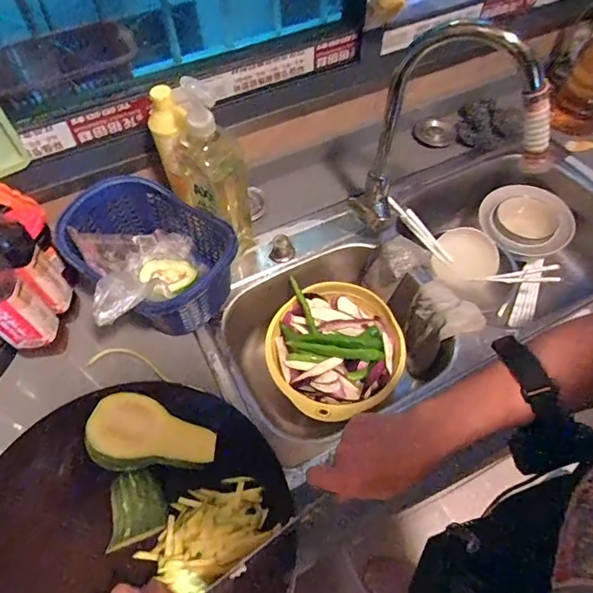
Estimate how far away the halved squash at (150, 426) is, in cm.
51.6
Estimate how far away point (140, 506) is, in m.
0.474
